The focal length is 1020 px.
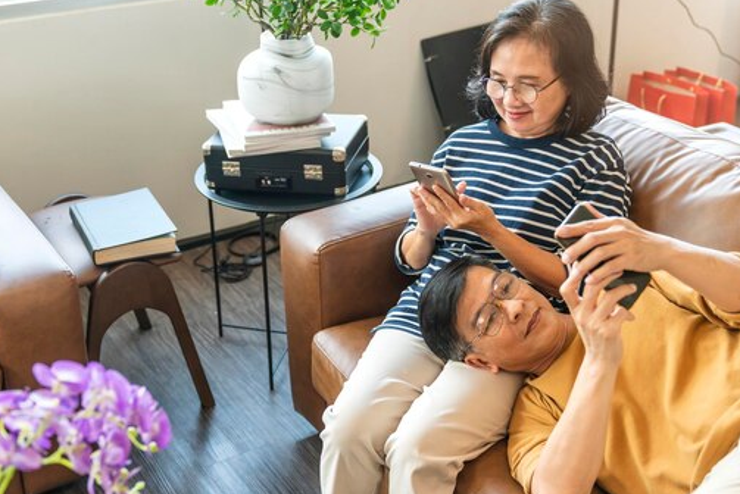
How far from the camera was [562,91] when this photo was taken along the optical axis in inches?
78.8

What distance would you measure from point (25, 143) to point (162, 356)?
0.76m

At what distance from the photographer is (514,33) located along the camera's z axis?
1997mm

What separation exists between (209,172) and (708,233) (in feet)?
3.89

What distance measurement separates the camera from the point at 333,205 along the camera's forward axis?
2413mm

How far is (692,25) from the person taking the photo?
4263 mm

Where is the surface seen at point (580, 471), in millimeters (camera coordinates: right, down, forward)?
(324, 345, 1572)

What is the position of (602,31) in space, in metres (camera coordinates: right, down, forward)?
(0.91, -0.84, 4.03)

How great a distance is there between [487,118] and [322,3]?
515mm

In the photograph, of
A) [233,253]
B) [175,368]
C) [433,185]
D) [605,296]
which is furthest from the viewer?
[233,253]

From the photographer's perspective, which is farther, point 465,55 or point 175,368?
point 465,55

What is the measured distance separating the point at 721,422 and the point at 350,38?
2107mm

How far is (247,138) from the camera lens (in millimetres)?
2423

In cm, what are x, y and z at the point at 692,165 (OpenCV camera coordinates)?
(62, -16, 199)

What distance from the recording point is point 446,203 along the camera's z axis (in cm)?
192

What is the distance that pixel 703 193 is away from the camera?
1934 mm

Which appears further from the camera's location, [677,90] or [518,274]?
[677,90]

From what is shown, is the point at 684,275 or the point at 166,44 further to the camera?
the point at 166,44

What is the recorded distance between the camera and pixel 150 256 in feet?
7.89

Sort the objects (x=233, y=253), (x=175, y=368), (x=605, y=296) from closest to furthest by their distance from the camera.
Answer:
1. (x=605, y=296)
2. (x=175, y=368)
3. (x=233, y=253)

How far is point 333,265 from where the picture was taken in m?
2.15

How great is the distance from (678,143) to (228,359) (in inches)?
52.7

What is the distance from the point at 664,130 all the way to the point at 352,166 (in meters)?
0.77
